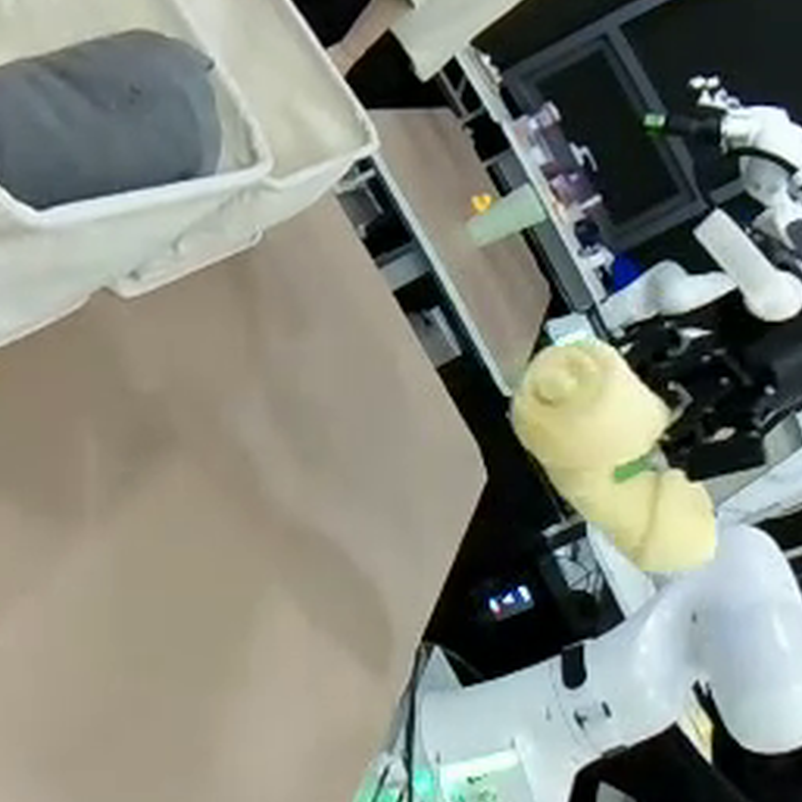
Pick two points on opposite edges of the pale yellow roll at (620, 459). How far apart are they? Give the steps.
Real span: about 8.6 cm
Endpoints: (571, 504), (669, 416)
Span in the image = sqrt((669 - 571)^2 + (504 - 416)^2) = 132 px
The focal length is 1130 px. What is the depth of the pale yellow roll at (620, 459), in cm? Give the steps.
Depth = focal length * real span / span in the image = 1130 * 8.6 / 132 = 73.6 cm
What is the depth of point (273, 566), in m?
0.675
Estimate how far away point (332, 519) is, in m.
0.780
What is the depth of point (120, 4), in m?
0.536
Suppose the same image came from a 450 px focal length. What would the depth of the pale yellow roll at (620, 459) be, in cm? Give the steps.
Depth = focal length * real span / span in the image = 450 * 8.6 / 132 = 29.3 cm
